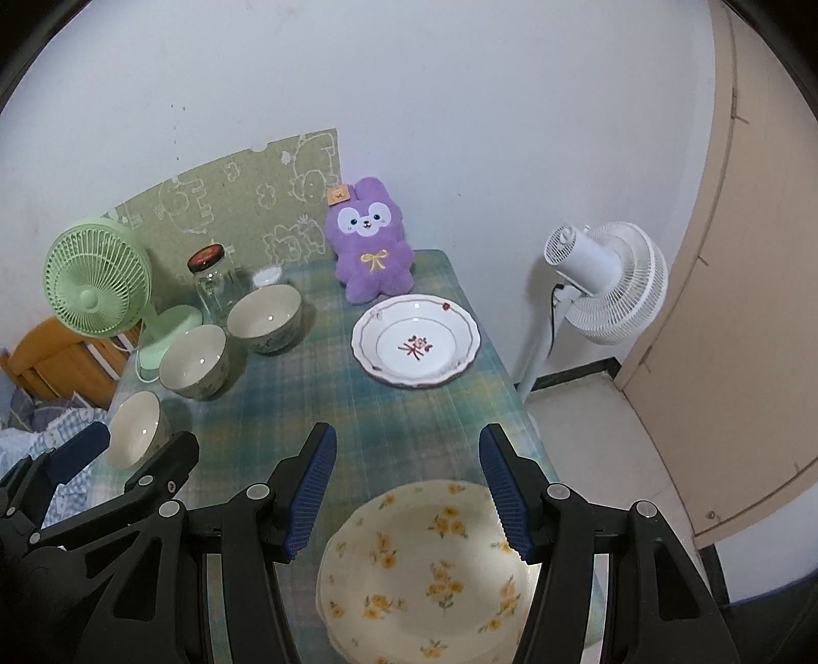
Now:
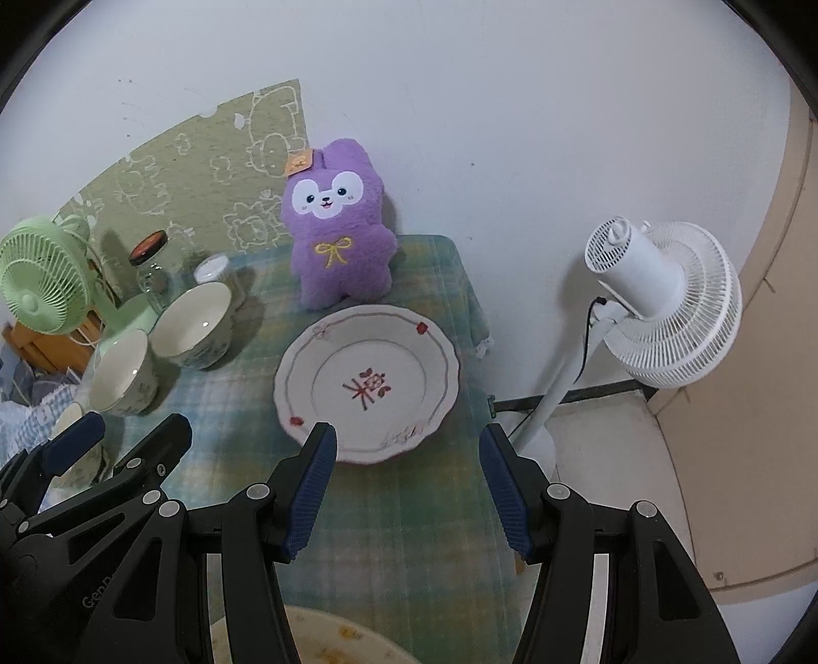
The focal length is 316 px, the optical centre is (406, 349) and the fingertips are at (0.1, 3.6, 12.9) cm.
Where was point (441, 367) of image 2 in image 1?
[464, 327]
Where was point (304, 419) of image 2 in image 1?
[381, 368]
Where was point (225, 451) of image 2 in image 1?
[311, 406]
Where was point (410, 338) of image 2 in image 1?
[438, 314]
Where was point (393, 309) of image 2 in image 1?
[424, 296]
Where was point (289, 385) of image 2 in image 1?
[363, 348]
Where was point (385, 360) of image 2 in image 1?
[424, 329]
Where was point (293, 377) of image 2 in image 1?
[364, 344]
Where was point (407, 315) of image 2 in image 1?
[434, 299]
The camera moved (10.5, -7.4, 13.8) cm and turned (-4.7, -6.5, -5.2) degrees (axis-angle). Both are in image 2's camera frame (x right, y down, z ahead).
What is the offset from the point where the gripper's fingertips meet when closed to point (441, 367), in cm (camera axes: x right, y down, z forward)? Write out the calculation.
Same point in image 1: (464, 327)
Lens distortion: small
Without the rotation = (464, 327) rotated by (4.7, 6.5, 5.2) degrees = (506, 307)
Parallax in x = 506 - 441 = 65 px
Pixels from centre = 506 - 406 = 100 px
Depth = (focal length * move right - pixels from centre * move ahead) / parallax = (316 * 10.5 - 100 * 13.8) / 65 = (3318 - 1380) / 65 = 1938 / 65 = 29.8 cm
Right of the camera = (x - centre x) * depth / focal length = (441 - 406) * 29.8 / 316 = 3.3 cm
Down from the camera = (y - centre y) * depth / focal length = (367 - 349) * 29.8 / 316 = 1.7 cm
Offset = (right, down, depth) - fingertips = (3.3, 1.7, 29.8) - (0.1, 3.6, 12.9) = (3.2, -1.9, 16.9) cm
Between the fingers? no
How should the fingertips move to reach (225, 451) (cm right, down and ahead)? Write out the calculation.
Same point in image 1: (311, 406)
Lens distortion: too large to triangulate
Estimated depth ≈ 27.9 cm
Right of the camera ≈ -19.0 cm
Down from the camera ≈ 10.7 cm
Offset = (right, down, depth) - fingertips = (-19.0, 10.7, 27.9) - (0.1, 3.6, 12.9) = (-19.1, 7.1, 15.0) cm
Between the fingers? no
